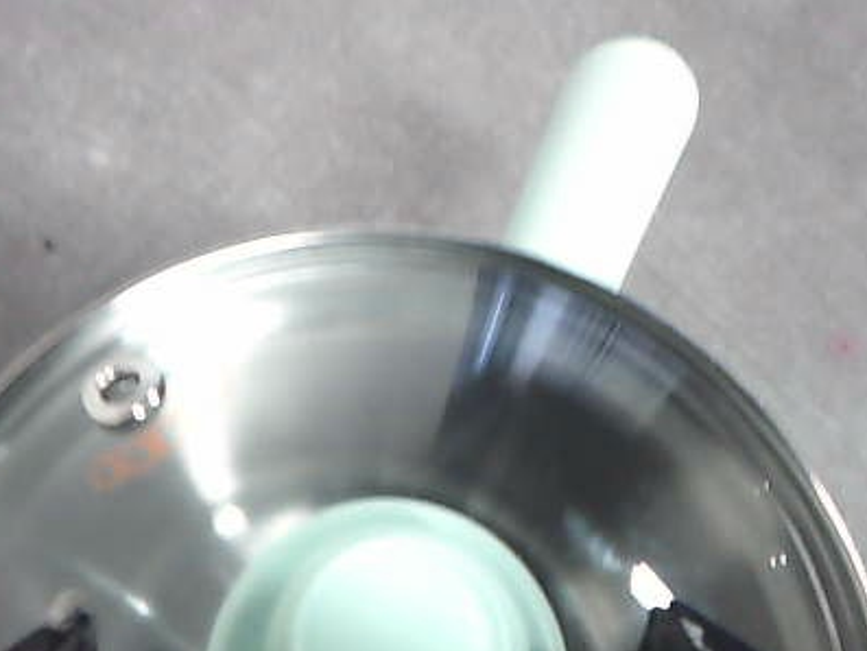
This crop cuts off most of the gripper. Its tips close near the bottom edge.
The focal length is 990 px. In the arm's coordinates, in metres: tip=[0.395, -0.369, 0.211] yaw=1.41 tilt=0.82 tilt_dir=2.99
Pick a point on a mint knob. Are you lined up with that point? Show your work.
Mint knob: at (398, 649)
Spot straight below the gripper: (382, 636)
Gap right in the picture ≈ 0.002 m
Gap up in the picture ≈ -0.004 m
Picture right, in the arm's axes = (cos(yaw), sin(yaw)) = (cos(1.41), sin(1.41)) = (0.160, 0.987)
Picture up, in the arm's axes = (-sin(yaw), cos(yaw)) = (-0.987, 0.160)
Move = gap right × picture right + gap up × picture up = 0.002 × (0.160, 0.987) + (-0.004) × (-0.987, 0.160) = (0.004, 0.001) m
Target = tip + move = (0.395, -0.369) + (0.004, 0.001) = (0.399, -0.368) m
Length of the move = √(0.004² + 0.001²) = 0.004 m
Lined up (within 0.02 m)? 0.004 < 0.02, so yes
